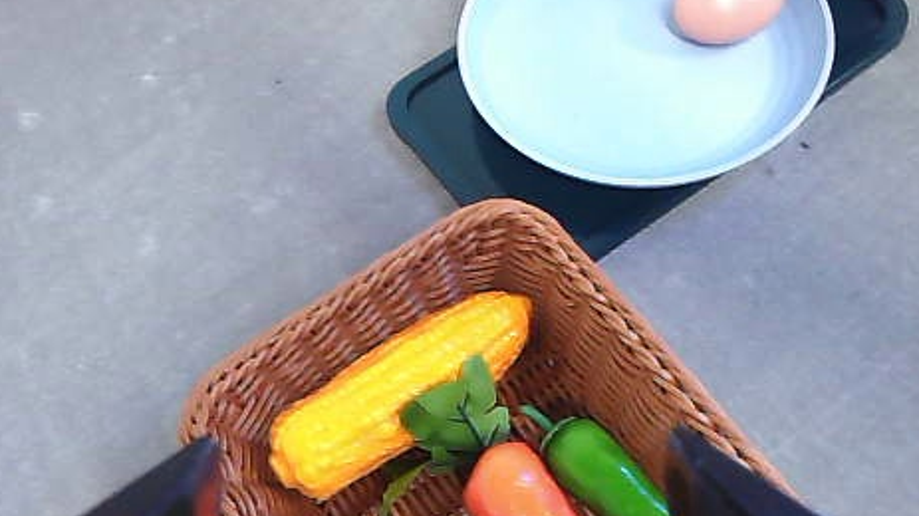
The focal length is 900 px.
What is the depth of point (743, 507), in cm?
10.1
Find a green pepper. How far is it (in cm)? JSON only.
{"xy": [586, 459], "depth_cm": 38.2}
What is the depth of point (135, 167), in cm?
56.2
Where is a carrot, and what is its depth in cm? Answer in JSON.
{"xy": [517, 499], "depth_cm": 37.3}
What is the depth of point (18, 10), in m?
0.650
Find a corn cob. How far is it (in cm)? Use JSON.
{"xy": [336, 433], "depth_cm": 38.8}
